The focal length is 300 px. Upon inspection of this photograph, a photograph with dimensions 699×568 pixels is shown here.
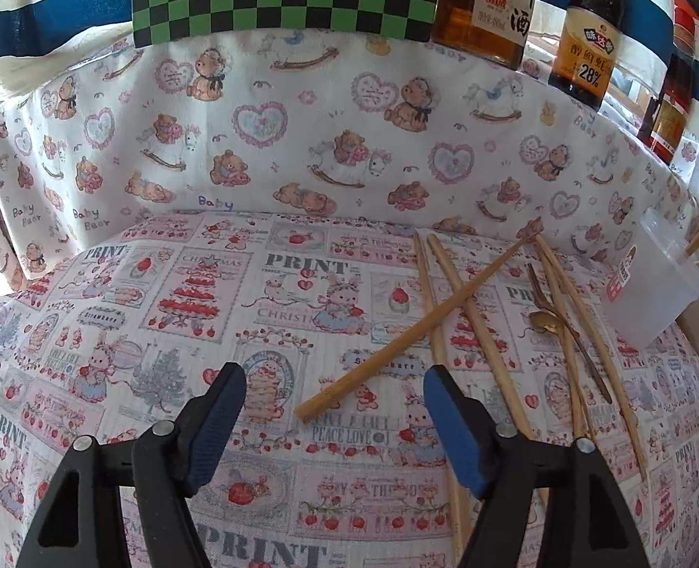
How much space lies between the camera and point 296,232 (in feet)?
0.717

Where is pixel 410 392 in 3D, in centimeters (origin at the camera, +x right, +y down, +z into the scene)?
(3.1, 5.4, 14.4)

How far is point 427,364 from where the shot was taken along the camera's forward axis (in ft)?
0.512

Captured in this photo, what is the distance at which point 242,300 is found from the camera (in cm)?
16.9

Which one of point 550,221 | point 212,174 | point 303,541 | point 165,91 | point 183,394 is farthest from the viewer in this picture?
point 550,221

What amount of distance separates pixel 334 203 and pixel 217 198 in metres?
0.091

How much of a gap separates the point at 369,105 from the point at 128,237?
0.208 meters

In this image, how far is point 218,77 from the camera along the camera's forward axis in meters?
0.144

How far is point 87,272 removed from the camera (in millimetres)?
173

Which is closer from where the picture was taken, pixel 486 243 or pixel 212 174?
pixel 212 174

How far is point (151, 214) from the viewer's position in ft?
0.710

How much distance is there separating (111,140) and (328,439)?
0.247 m

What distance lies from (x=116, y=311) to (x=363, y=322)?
0.506 ft

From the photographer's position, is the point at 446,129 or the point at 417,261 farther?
the point at 417,261

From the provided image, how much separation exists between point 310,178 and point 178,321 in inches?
5.08

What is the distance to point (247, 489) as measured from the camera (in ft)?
0.326

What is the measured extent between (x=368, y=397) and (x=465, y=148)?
17.4 cm

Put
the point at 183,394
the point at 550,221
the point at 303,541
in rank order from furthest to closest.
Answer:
the point at 550,221, the point at 183,394, the point at 303,541

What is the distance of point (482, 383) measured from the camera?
0.151 metres

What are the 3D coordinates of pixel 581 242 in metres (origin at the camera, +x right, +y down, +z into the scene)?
(0.250, -0.045, 0.253)

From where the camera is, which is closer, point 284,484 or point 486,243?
point 284,484

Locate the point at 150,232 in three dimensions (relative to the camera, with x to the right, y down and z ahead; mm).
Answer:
(-157, -42, 201)

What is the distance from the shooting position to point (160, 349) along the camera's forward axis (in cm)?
13.7
